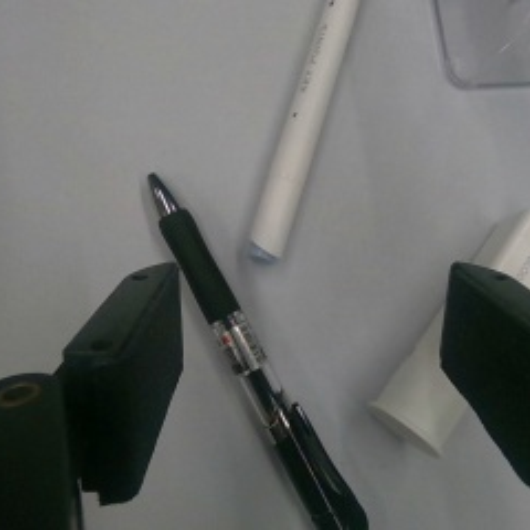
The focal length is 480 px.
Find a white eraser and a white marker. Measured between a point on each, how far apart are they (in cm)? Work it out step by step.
White eraser: pixel (422, 398), depth ≈ 14.5 cm
White marker: pixel (303, 131), depth ≈ 16.7 cm
Offset in the image plane ≈ 9.3 cm
Depth offset = 16.7 - 14.5 = 2.2 cm
Distance = √(offset in the image plane² + depth offset²) = √(9.3² + 2.2²) = 9.6 cm
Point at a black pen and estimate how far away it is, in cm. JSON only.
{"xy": [248, 354], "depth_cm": 15.3}
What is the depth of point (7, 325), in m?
0.154
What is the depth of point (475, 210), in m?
0.184
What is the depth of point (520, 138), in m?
0.191
